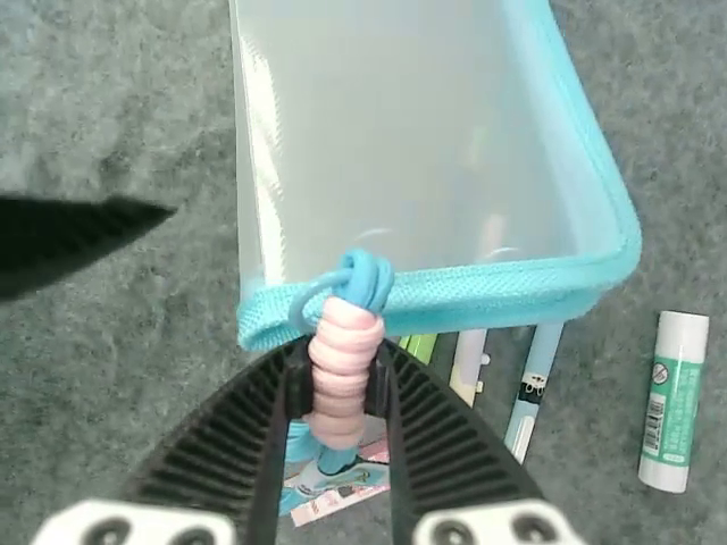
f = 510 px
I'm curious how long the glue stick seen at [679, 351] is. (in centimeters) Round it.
8 centimeters
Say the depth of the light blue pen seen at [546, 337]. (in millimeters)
236 millimeters
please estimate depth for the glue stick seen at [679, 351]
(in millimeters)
235 millimeters
